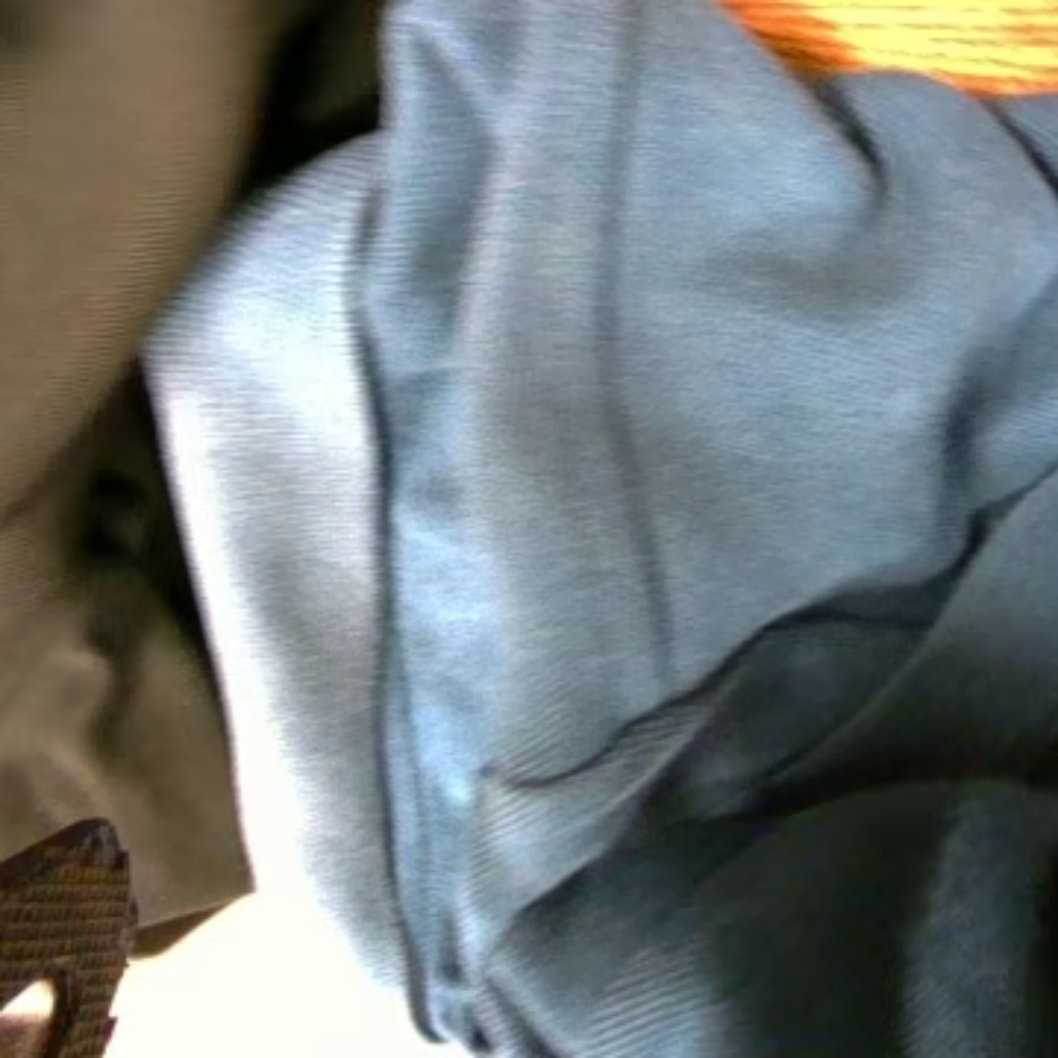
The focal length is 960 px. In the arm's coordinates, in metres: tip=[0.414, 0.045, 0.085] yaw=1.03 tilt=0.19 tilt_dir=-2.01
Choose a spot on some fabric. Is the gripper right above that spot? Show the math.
Fabric: pixel (856, 459)
Where the gripper would land: (675, 559)
Gap right in the image ≈ 0.024 m
Gap up in the image ≈ 0.024 m
Image right, in the arm's axes = (cos(yaw), sin(yaw)) = (cos(1.03), sin(1.03)) = (0.515, 0.857)
Image up, in the arm's axes = (-sin(yaw), cos(yaw)) = (-0.857, 0.515)
Move = gap right · image right + gap up · image up = 0.024 · (0.515, 0.857) + 0.024 · (-0.857, 0.515) = (-0.008, 0.033) m
Goal = tip + move = (0.414, 0.045) + (-0.008, 0.033) = (0.406, 0.078) m
Distance to move = √((-0.008)² + 0.033²) = 0.034 m
Lined up (within 0.02 m)? 0.034 ≥ 0.02, so no
